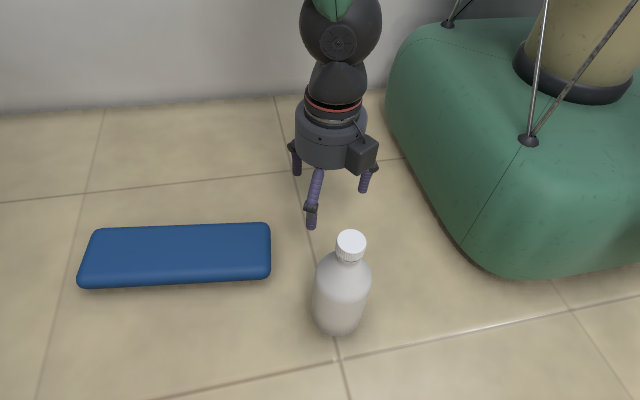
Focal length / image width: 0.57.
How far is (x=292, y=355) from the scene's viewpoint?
487 millimetres

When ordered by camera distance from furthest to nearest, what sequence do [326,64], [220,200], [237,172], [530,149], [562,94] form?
[237,172] > [220,200] > [530,149] > [562,94] > [326,64]

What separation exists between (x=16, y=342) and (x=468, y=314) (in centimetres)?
60.7

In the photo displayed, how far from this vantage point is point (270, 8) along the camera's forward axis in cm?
72.5

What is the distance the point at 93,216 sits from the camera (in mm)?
612

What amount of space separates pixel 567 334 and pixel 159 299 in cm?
58.2

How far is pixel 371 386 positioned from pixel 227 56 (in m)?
0.668

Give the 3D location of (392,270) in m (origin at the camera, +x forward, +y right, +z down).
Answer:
(0.582, 0.113, 0.110)

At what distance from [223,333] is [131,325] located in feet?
0.405

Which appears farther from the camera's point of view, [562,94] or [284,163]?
[284,163]

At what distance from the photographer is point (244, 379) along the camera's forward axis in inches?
18.29

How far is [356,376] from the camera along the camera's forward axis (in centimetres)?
47.6

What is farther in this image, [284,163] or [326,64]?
[284,163]

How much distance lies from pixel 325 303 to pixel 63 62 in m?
0.686

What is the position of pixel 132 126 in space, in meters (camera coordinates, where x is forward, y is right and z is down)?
(0.767, -0.386, -0.151)

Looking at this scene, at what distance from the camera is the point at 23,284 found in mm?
527

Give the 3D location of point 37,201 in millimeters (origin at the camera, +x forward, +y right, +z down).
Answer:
(625, -473, 3)

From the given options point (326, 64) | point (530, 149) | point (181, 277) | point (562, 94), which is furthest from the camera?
point (181, 277)

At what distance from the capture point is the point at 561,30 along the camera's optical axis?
52.9 centimetres

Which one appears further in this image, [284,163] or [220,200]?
[284,163]

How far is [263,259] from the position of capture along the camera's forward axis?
546mm

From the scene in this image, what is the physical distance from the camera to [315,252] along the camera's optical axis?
23.42 inches
